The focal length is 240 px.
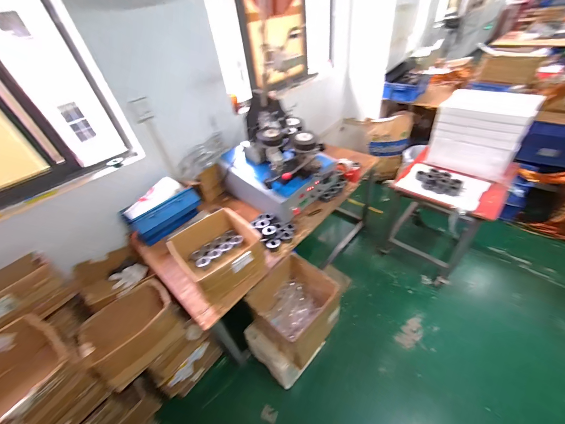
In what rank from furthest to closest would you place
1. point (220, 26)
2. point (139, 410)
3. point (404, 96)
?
point (404, 96) > point (220, 26) > point (139, 410)

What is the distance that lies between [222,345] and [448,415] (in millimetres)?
1157

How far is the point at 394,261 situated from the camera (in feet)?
5.728

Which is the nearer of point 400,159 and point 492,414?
point 492,414

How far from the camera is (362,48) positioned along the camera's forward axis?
2.076 m

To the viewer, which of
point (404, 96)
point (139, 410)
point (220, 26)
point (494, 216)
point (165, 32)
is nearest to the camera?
point (139, 410)

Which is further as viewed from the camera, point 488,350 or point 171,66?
point 171,66

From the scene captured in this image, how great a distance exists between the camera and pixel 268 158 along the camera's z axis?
1292 mm

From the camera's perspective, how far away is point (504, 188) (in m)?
1.257

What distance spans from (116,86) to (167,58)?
424mm

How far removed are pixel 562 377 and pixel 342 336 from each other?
1056 millimetres

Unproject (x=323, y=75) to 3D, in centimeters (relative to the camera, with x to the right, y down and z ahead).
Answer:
(39.0, -130.8, 228.1)

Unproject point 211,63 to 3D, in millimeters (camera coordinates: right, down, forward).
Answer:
(-496, -1044, 1664)

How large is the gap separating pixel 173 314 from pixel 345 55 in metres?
2.450

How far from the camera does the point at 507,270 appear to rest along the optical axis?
161.6 cm

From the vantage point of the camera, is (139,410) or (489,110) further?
(489,110)

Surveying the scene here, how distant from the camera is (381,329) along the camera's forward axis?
57.58 inches

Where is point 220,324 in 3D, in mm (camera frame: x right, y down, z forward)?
(-321, 584, 1229)

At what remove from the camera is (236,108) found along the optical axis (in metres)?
1.605

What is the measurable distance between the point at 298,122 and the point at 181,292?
100.4cm

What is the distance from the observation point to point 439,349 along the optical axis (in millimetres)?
1302

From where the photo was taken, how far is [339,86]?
2.361 meters

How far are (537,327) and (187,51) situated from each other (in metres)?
2.669
